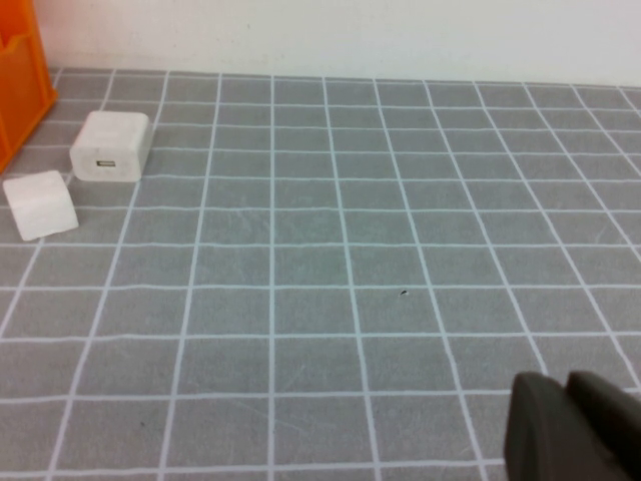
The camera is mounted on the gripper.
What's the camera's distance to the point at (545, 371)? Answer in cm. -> 32.5 centimeters
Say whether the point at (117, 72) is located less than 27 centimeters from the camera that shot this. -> Nope
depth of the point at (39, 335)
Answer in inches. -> 12.7 inches
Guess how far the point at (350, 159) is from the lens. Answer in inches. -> 18.3 inches
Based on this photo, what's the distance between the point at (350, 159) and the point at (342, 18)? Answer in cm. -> 15.3 centimeters
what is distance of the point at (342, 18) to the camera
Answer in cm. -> 53.7 centimeters
